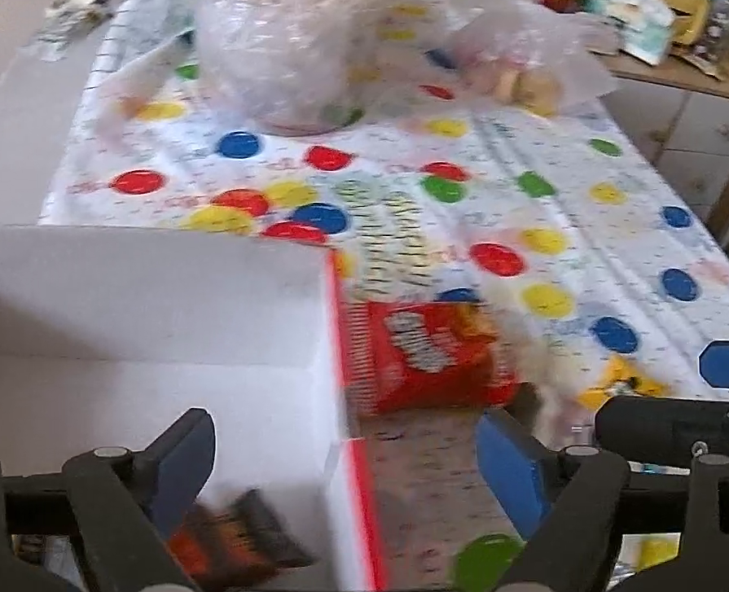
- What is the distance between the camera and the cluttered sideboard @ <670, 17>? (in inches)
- Approximately 36 inches.
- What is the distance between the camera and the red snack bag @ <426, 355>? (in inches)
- Approximately 16 inches.
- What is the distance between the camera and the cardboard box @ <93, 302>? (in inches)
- Approximately 13 inches.
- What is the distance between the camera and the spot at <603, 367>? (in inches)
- Approximately 18 inches.
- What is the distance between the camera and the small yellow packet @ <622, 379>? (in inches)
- Approximately 18 inches.
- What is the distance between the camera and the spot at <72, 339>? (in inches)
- Approximately 14 inches.
